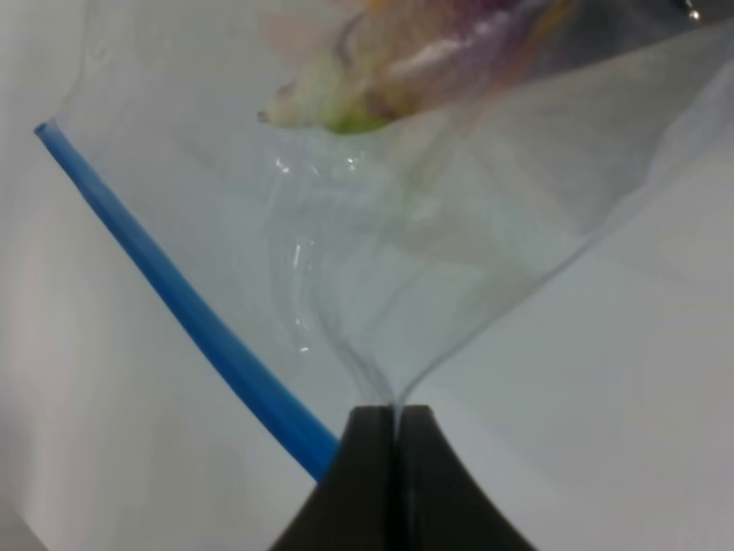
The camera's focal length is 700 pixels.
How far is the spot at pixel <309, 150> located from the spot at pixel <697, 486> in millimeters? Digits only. 180
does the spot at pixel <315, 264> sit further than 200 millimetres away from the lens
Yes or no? yes
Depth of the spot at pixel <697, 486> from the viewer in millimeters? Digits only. 164
